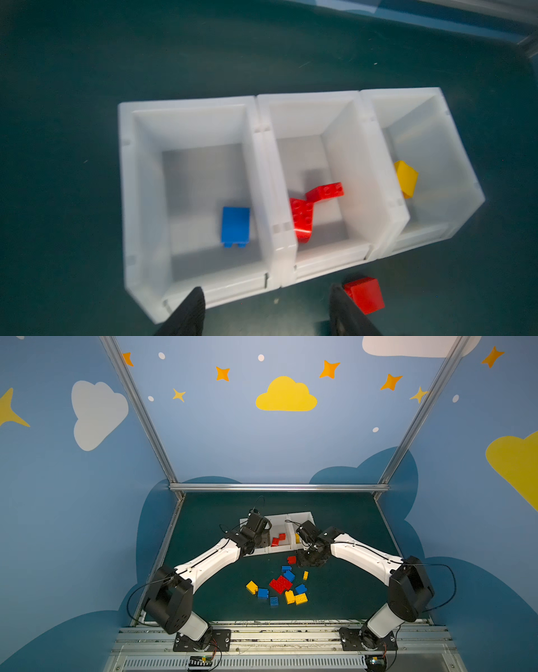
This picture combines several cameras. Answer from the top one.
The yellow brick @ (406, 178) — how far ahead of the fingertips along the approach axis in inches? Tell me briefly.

6.3 inches or so.

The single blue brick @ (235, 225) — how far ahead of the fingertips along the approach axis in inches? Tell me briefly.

4.2 inches or so.

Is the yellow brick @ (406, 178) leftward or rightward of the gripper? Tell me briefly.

Looks like right.

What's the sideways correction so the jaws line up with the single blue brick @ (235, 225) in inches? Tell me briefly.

Estimate: 1.3 inches left.

